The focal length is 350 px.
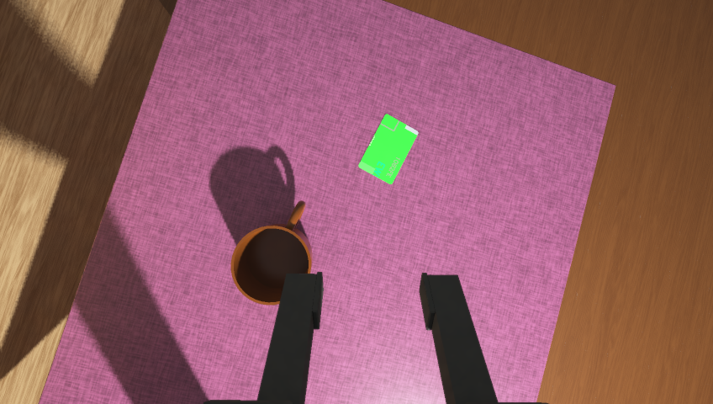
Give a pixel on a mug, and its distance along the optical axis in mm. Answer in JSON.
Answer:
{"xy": [271, 258], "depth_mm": 460}

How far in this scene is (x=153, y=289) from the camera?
1.464 ft

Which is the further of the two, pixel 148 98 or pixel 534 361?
pixel 534 361

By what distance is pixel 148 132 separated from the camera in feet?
1.483

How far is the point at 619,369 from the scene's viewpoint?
1358 millimetres

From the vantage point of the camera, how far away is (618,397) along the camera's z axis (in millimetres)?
1353

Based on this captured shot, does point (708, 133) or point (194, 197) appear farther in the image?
point (708, 133)

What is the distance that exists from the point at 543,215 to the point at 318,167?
0.337 metres

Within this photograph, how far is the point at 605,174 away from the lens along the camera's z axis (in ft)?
4.526

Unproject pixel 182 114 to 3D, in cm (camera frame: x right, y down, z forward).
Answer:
(-23.1, -11.5, 45.8)

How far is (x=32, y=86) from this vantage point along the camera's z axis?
1.620ft

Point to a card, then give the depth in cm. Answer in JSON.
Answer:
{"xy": [388, 149], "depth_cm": 48.6}

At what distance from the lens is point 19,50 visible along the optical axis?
0.460 meters

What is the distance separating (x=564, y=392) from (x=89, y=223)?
64.42 inches

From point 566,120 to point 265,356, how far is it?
54.8 centimetres

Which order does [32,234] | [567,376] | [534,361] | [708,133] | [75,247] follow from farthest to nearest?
[708,133] → [567,376] → [75,247] → [32,234] → [534,361]

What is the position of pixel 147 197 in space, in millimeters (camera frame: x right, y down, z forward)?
(-272, -6, 449)

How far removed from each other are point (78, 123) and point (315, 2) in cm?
46.4

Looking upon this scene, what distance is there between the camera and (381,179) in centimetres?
48.4
